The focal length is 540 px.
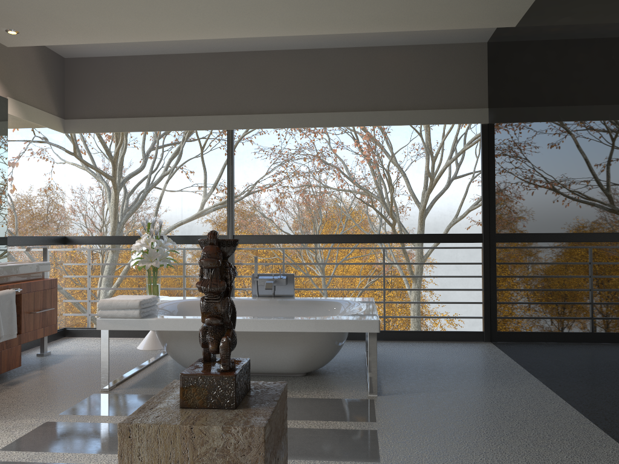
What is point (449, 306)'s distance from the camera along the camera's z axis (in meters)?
7.05

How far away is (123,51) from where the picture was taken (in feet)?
18.2

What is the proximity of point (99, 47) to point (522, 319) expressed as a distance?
4767mm

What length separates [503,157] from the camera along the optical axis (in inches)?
189

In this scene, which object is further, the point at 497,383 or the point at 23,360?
the point at 23,360

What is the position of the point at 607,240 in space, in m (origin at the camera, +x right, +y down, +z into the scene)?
(1.57, 0.07, 2.83)

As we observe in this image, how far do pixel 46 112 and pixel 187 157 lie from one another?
257 cm

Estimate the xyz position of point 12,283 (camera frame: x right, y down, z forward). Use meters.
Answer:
(-2.36, 0.45, 4.25)

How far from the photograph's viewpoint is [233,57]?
560 cm

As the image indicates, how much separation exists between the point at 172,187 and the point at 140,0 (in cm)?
397

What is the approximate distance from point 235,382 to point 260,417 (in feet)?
0.31

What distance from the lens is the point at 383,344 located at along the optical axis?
5271mm

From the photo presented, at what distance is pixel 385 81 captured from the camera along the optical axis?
545cm

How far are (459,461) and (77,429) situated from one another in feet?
6.70

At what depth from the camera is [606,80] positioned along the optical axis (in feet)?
9.28

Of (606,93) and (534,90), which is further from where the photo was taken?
(534,90)

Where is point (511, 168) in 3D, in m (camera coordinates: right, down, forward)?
(1.72, -0.49, 4.58)

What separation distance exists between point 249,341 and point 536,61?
2.91 meters

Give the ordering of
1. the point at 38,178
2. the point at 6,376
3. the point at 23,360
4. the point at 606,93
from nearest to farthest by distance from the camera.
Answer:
the point at 606,93, the point at 6,376, the point at 23,360, the point at 38,178

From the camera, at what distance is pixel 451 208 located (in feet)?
23.9

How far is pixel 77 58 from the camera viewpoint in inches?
226

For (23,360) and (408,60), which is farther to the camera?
(408,60)

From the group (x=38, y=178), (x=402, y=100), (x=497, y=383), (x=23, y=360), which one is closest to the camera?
(x=497, y=383)
